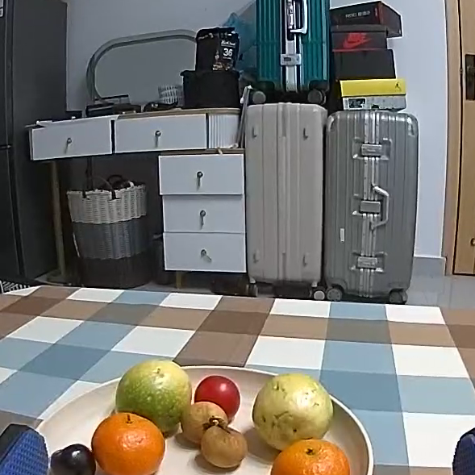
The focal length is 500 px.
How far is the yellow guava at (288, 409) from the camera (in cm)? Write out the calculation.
True size: about 4.8 cm
Endpoints: (252, 421), (330, 396)
Size in the image = sqrt((330 - 252)^2 + (421 - 396)^2) = 82 px
Distance = focal length * true size / size in the image = 500 * 4.8 / 82 = 29.3 cm
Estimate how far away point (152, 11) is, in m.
2.14
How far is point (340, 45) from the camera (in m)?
1.77
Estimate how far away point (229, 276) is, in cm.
202.5
